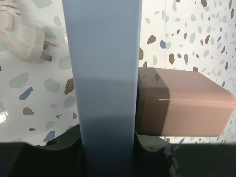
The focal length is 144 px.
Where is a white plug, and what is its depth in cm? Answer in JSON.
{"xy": [22, 40], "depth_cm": 11.6}
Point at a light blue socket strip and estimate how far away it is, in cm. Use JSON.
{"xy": [105, 85], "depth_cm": 5.8}
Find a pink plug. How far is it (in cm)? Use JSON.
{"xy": [180, 108], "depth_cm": 6.6}
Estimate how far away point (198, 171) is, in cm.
3.0
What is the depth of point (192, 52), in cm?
27.7
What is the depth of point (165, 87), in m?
0.068
